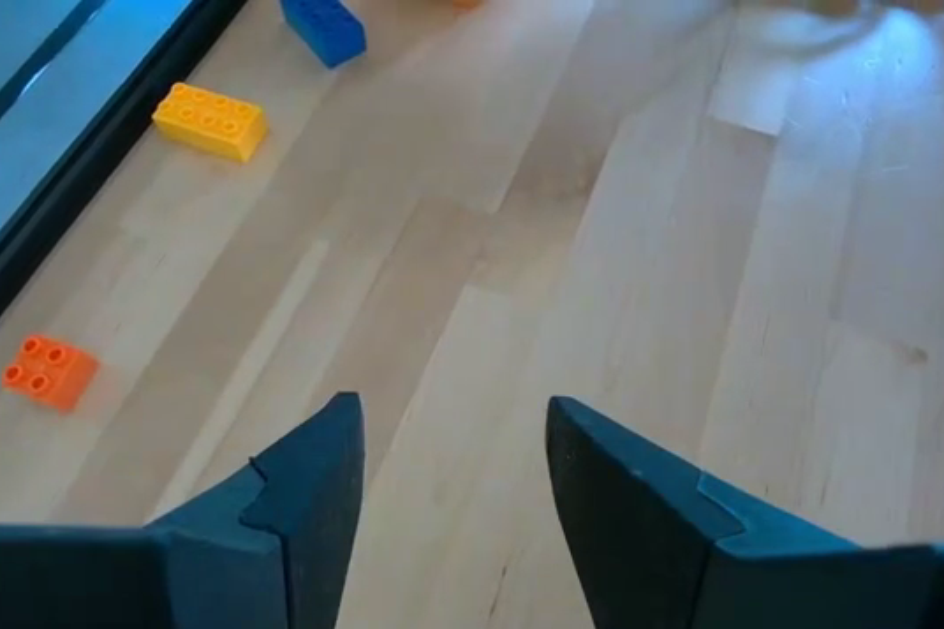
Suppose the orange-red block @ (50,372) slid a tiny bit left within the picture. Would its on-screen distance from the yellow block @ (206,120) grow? yes
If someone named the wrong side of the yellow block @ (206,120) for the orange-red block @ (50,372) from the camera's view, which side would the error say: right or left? right
